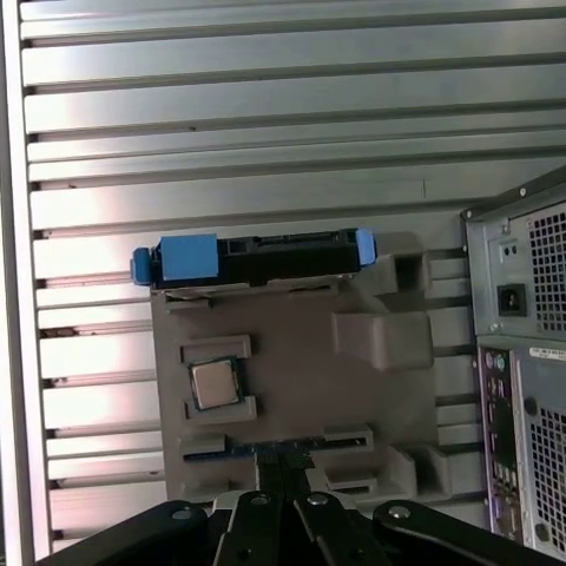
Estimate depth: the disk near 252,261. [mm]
223 mm.
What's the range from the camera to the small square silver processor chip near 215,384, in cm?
35 cm.
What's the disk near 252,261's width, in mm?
23 mm.
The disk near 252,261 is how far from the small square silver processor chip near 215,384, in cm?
16 cm.
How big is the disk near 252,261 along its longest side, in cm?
11 cm.
